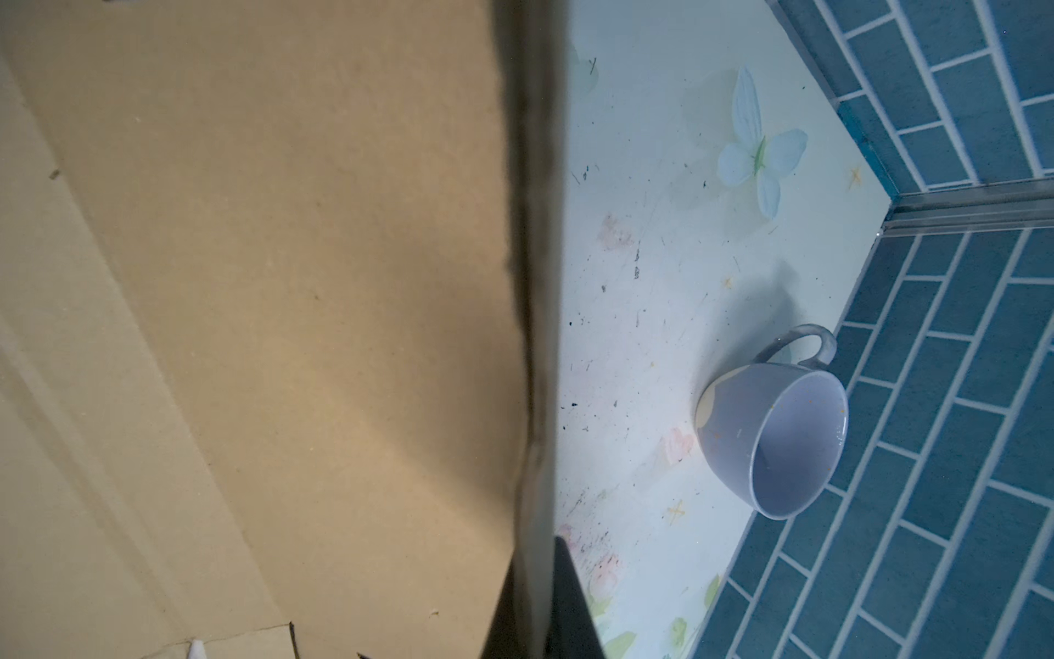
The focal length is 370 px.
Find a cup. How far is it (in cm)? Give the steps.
Position in the image: (742, 435)
Endpoints: (715, 474), (844, 389)
Apparent size = sqrt((844 - 715)^2 + (474 - 389)^2) = 154 px
Actual size ≈ 12.4 cm
Distance from the camera = focal length * actual size / apparent size = 370 * 12.4 / 154 = 29.8 cm
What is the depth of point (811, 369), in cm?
29.9
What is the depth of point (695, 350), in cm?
34.0
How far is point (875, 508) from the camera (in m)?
0.391
